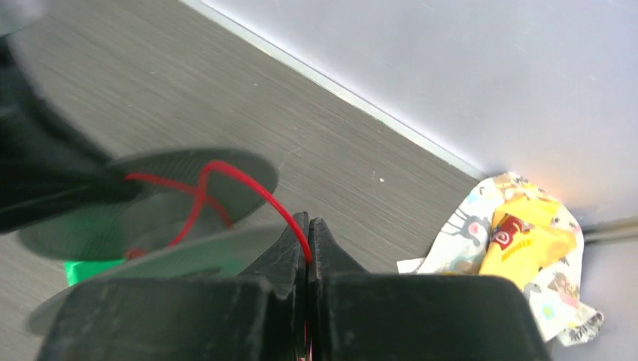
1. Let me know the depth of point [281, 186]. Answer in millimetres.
541 millimetres
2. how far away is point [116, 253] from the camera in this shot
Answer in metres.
0.26 metres
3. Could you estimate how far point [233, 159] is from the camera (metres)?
0.24 metres
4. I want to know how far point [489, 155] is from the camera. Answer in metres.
0.61 metres
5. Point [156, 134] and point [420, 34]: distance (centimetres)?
44 centimetres
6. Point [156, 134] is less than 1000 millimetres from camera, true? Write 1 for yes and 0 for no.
1
